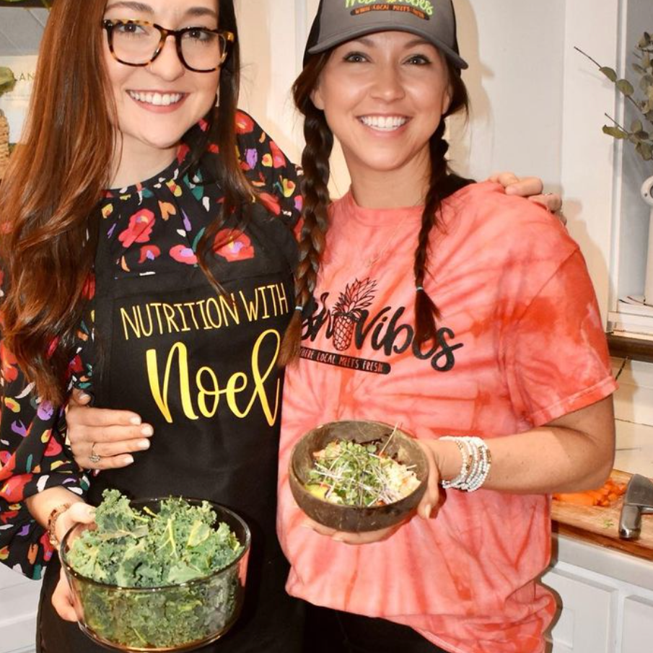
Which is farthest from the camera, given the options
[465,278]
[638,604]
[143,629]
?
[638,604]

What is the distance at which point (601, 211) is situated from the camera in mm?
2411

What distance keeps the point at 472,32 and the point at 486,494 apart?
1216 millimetres

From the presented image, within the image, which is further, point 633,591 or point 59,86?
point 633,591

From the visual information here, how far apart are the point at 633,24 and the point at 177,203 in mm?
1391

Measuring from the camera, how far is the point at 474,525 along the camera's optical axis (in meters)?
1.29

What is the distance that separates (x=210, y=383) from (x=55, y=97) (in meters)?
0.42

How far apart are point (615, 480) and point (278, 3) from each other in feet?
3.82

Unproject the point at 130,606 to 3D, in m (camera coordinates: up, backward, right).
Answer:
(-0.28, -1.03, -0.20)

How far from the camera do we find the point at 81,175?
4.36 feet

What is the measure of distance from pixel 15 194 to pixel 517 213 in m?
0.65

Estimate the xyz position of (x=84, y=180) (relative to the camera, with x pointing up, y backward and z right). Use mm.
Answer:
(188, -1329, -311)

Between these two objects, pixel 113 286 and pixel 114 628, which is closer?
pixel 114 628

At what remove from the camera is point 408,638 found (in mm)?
1290

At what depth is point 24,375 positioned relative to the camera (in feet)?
4.39

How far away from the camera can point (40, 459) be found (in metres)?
1.37

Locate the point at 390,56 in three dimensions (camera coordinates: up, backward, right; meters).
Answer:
(0.34, -1.33, 0.08)

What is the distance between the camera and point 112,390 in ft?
4.37

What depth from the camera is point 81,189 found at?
1327 millimetres

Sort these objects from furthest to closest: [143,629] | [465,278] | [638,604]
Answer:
[638,604] > [465,278] > [143,629]

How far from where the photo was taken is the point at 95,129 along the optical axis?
1.32 metres

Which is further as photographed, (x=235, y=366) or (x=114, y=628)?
(x=235, y=366)

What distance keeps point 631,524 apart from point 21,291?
1.03 m
